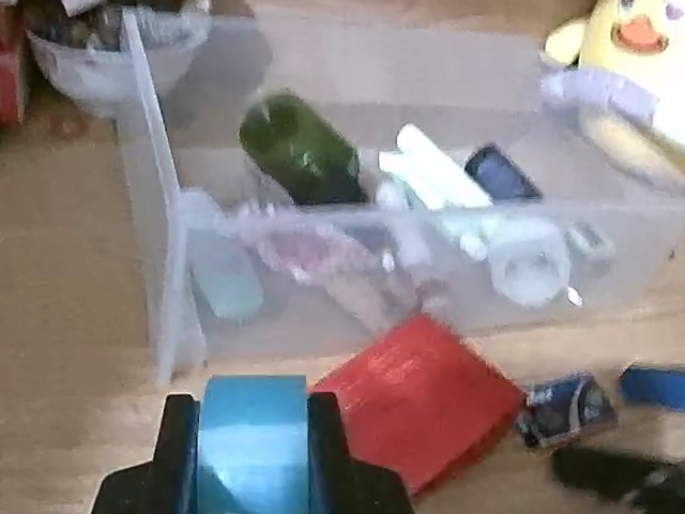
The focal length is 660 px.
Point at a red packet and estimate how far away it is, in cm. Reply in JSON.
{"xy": [424, 405], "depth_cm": 20.7}
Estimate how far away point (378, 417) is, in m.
0.20
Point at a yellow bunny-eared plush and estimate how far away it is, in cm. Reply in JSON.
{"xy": [680, 23], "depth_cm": 34.6}
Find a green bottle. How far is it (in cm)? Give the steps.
Location: (287, 138)
Opposite edges: (281, 184), (334, 128)
Span in pixels = √((334 - 281)² + (184 - 128)²) = 77 px
Actual span ≈ 3.8 cm
Depth = focal length × actual span / span in pixels = 660 × 3.8 / 77 = 32.6 cm
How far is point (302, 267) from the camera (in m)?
0.22
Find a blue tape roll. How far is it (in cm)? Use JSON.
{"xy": [252, 428], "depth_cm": 10.7}
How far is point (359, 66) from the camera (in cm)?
35.0
